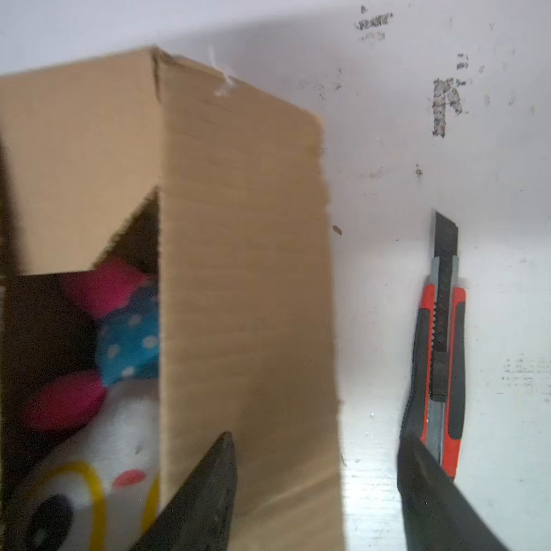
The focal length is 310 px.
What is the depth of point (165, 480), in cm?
9.0
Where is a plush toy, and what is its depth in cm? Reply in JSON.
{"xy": [86, 500], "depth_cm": 13.0}
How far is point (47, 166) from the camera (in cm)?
10.7
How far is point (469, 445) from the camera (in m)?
0.224
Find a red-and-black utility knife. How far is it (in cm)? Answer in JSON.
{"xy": [435, 408], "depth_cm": 21.7}
